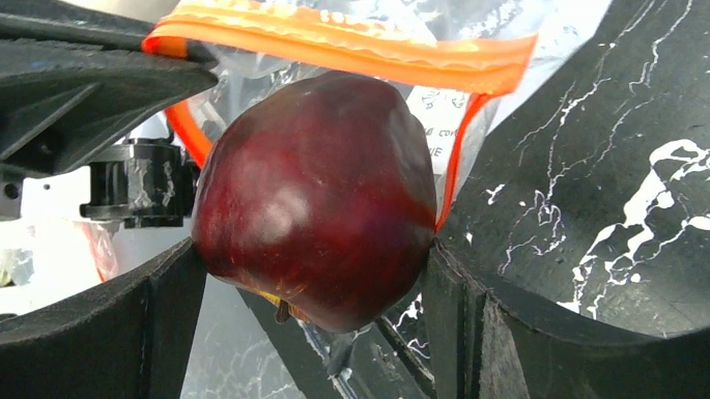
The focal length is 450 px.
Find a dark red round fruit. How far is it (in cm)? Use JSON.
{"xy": [315, 209], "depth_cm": 11.2}
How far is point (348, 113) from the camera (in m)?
0.125
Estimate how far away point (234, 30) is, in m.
0.110
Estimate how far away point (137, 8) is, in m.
0.362
